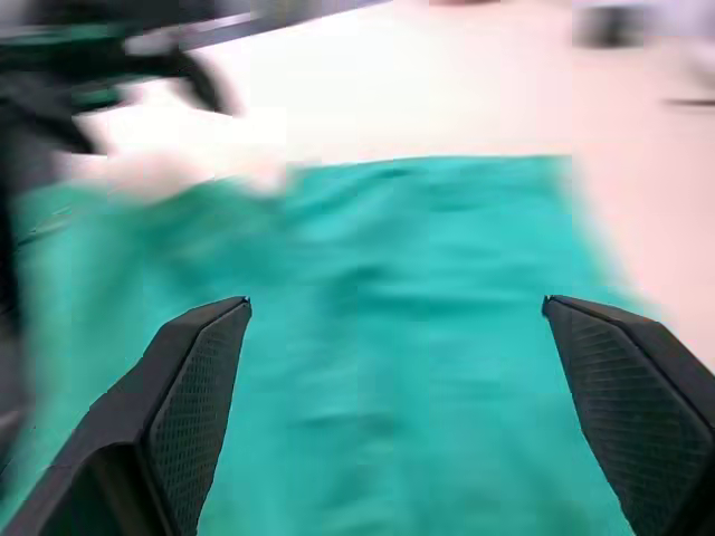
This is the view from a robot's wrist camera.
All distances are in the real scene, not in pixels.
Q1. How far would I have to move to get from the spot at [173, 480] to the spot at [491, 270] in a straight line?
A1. 25.2cm

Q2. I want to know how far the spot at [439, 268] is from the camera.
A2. 29.0cm

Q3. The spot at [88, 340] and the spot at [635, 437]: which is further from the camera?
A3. the spot at [88, 340]

